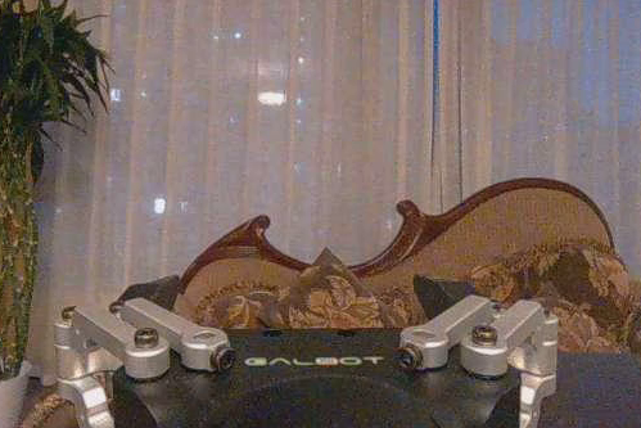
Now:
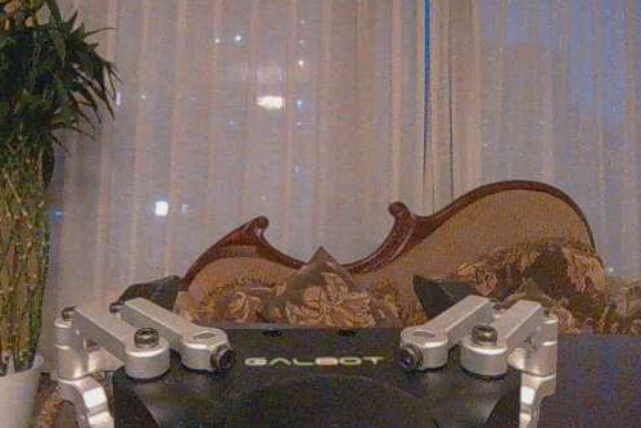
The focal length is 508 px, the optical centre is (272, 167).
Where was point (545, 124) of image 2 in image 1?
[558, 119]
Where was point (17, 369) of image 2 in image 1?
[2, 377]
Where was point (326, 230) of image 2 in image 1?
[331, 230]
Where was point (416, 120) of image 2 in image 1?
[424, 115]
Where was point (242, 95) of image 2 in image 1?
[242, 91]
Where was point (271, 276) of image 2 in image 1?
[273, 279]
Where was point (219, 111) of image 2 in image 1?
[218, 105]
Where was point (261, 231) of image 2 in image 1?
[262, 231]
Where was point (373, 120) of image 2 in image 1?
[379, 115]
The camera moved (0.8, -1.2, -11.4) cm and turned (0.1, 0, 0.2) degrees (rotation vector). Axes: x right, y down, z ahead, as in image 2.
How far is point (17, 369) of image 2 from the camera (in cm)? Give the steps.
Match in image 1: (2, 377)
Lens distortion: small
Corrected for the turn = (2, 377) rotated by (-0.1, 0, -0.2) degrees = (3, 379)
Shift in x = 3 - 17 = -14 px
Pixels from centre = 3 - 272 = -269 px
Depth = (focal length · move right - pixels from centre · move ahead) / shift = (508 · 0.8 - (-269) · (-11.4)) / (-14) = (406.4 - 3066.6) / (-14) = -2660.2 / (-14) = 190.0 cm
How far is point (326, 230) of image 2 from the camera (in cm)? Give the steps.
Match in image 1: (331, 230)
Lens distortion: small
Corrected for the turn = (331, 230) rotated by (-0.1, 0, -0.2) degrees = (331, 231)
Shift in x = 331 - 326 = 5 px, too small to triangulate
Depth by eye ≈ 267.6 cm
